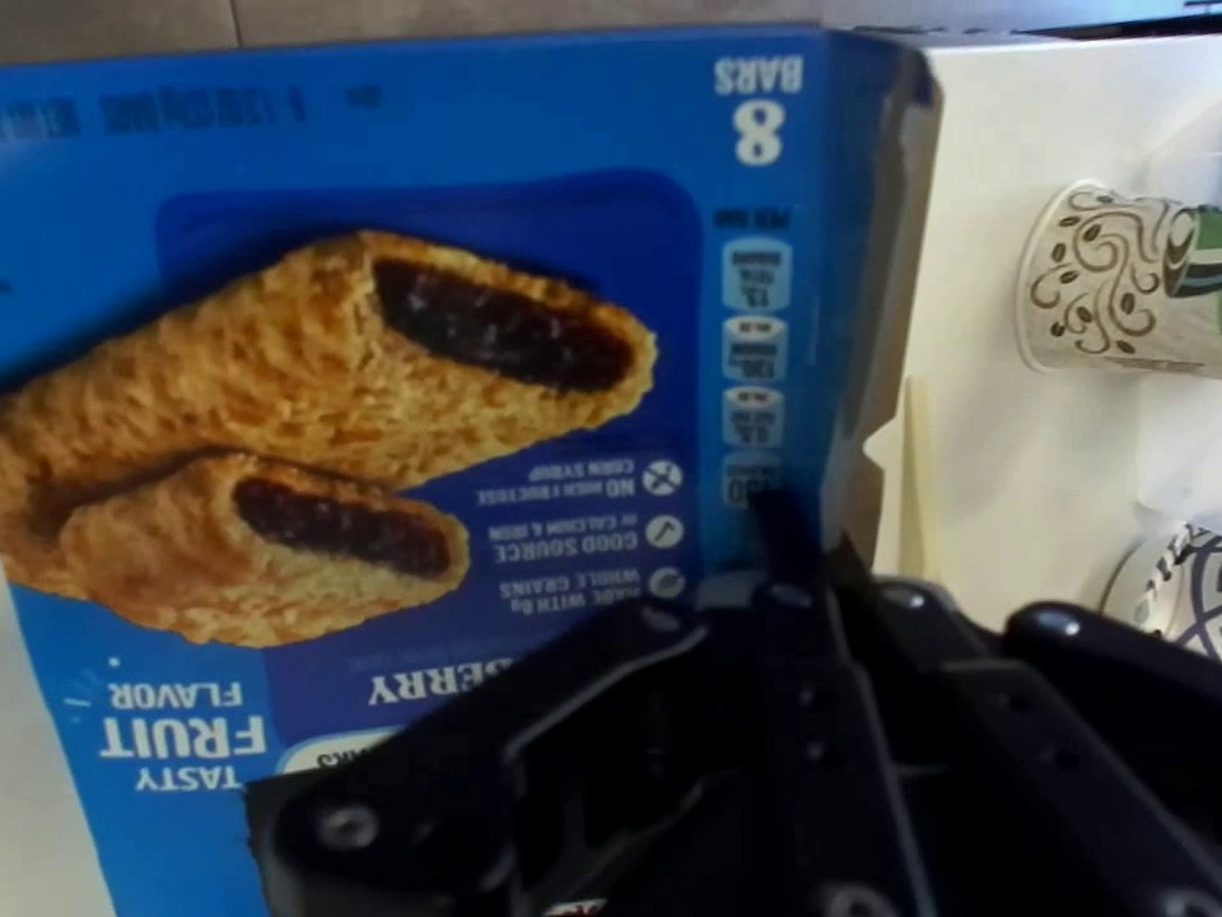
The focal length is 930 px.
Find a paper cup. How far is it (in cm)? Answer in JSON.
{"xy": [1175, 288], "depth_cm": 36.8}
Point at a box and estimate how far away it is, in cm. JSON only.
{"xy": [400, 333], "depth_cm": 15.4}
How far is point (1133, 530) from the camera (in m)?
0.571
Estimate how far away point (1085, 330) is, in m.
0.397
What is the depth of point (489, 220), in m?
0.150
